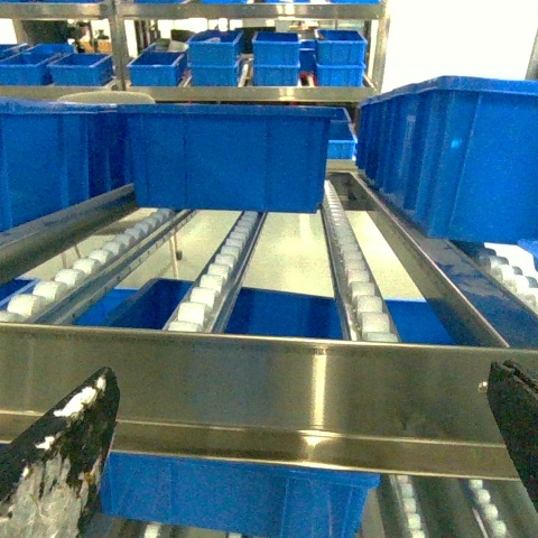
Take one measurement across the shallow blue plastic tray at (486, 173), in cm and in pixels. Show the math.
Real size ≈ 17.0 cm
Edge pixels: (483, 241), (491, 79)
Size in pixels = √((491 − 483)² + (241 − 79)²) = 162 px
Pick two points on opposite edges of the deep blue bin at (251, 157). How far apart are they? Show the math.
Real size ≈ 32.2 cm
Edge pixels: (131, 156), (325, 159)
Size in pixels = √((325 − 131)² + (159 − 156)²) = 194 px
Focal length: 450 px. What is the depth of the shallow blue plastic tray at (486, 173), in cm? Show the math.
Depth = focal length × real size ÷ size in pixels = 450 × 17.0 ÷ 162 = 47.2 cm
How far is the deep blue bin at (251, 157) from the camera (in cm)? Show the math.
Depth = focal length × real size ÷ size in pixels = 450 × 32.2 ÷ 194 = 74.7 cm
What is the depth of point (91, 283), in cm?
48.3
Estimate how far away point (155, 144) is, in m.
0.749
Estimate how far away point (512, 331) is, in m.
0.307
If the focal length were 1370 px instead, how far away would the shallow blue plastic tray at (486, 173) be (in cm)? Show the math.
Depth = focal length × real size ÷ size in pixels = 1370 × 17.0 ÷ 162 = 143.8 cm
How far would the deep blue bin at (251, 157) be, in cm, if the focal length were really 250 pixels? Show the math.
Depth = focal length × real size ÷ size in pixels = 250 × 32.2 ÷ 194 = 41.5 cm
